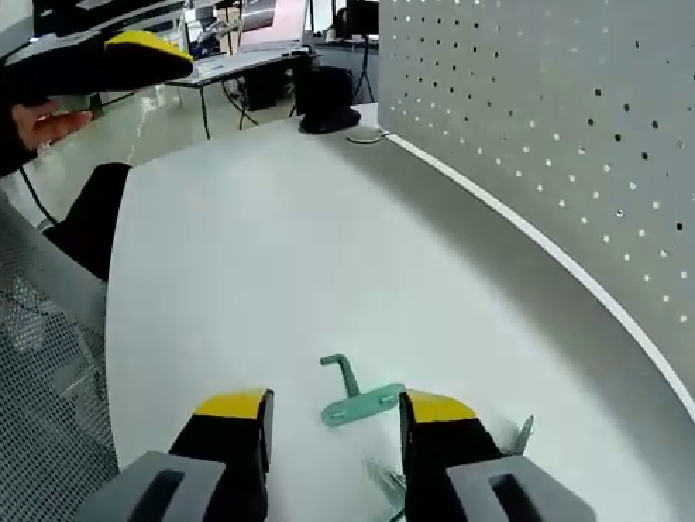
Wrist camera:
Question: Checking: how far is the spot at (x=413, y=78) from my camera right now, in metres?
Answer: The spot at (x=413, y=78) sits 0.305 metres from the camera.

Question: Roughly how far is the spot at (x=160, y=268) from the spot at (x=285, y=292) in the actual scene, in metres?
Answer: The actual distance between the spot at (x=160, y=268) and the spot at (x=285, y=292) is close to 0.122 metres.

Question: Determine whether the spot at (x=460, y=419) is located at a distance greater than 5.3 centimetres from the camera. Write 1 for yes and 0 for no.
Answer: 1

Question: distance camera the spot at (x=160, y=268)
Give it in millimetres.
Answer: In this image, the depth of the spot at (x=160, y=268) is roughly 224 millimetres.

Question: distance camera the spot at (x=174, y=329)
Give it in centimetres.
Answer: The camera sees the spot at (x=174, y=329) at a depth of 18.2 centimetres.

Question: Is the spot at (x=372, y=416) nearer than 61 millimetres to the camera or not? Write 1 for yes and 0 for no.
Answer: 0

